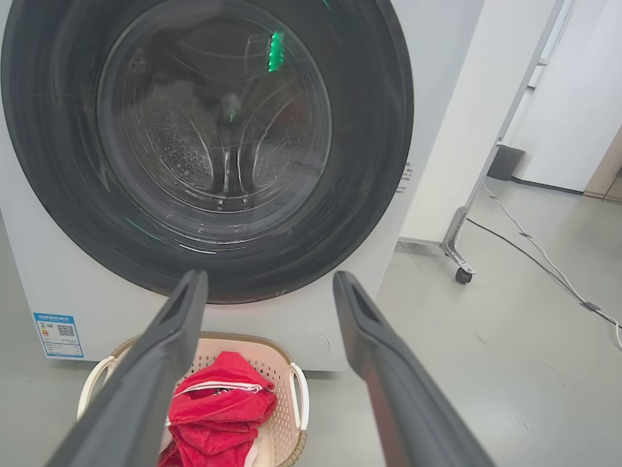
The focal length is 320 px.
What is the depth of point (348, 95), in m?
0.369
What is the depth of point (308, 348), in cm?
60.3
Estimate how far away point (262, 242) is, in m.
0.450
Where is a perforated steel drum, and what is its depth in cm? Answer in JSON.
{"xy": [165, 155], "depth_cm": 45.3}
